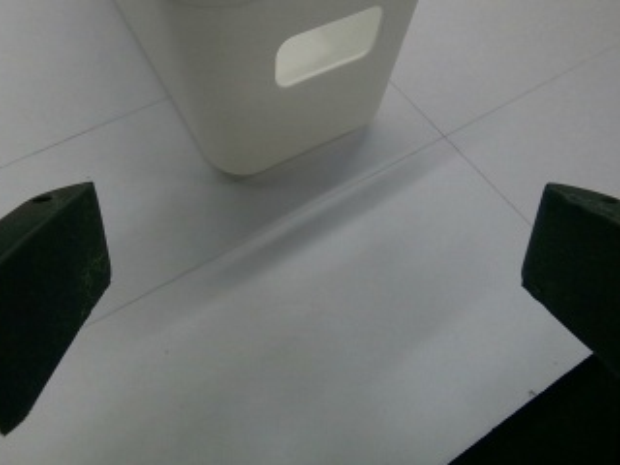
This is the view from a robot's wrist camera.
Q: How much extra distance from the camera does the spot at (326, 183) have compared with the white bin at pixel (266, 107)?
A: around 4.1 centimeters
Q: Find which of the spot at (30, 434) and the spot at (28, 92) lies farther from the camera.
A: the spot at (28, 92)
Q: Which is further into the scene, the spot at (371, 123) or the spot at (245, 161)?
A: the spot at (371, 123)
